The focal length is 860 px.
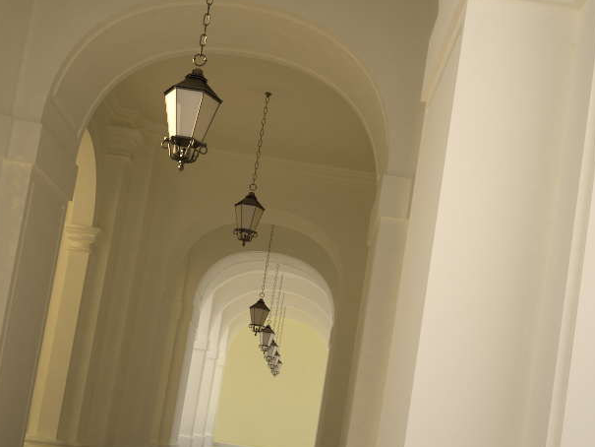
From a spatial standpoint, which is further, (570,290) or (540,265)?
(540,265)

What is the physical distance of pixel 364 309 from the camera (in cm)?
907

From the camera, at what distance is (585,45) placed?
420 cm

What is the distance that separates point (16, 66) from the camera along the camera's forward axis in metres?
9.10

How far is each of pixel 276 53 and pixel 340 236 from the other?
24.5ft

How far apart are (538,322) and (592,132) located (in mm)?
891

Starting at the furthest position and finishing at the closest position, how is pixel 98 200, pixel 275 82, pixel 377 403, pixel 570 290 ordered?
pixel 98 200
pixel 275 82
pixel 377 403
pixel 570 290

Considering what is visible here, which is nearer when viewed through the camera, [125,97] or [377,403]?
[377,403]

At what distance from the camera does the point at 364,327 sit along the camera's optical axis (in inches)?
337

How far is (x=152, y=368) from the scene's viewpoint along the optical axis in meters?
17.3

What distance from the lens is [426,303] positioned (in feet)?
13.4

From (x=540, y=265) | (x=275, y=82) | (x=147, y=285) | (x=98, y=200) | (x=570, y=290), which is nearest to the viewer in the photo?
(x=570, y=290)

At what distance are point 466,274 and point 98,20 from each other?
6375 mm

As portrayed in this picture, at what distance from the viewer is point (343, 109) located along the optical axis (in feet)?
47.8

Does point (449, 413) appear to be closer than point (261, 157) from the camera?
Yes

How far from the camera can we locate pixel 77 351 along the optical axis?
1519 centimetres

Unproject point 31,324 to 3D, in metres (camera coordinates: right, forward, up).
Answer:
(-2.95, 9.48, -1.12)

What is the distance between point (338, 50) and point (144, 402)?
31.6ft

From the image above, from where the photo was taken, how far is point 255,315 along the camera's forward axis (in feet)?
65.2

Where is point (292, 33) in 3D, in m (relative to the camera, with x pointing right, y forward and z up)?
(-0.06, 9.83, 2.04)

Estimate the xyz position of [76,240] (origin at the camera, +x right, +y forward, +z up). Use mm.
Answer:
(-3917, 15300, -314)

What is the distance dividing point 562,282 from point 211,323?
27.4 metres

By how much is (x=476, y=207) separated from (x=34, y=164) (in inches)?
235
